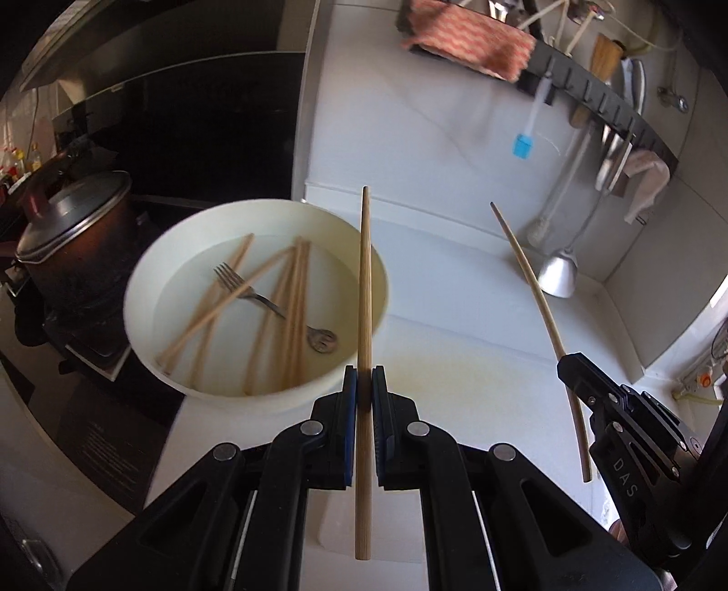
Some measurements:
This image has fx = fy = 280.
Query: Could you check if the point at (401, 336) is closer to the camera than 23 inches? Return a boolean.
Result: True
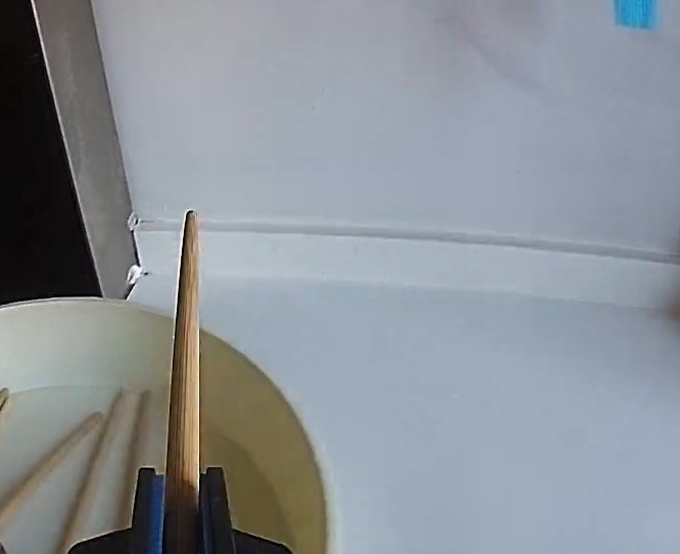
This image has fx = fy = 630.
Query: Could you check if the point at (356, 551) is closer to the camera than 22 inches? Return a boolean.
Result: True
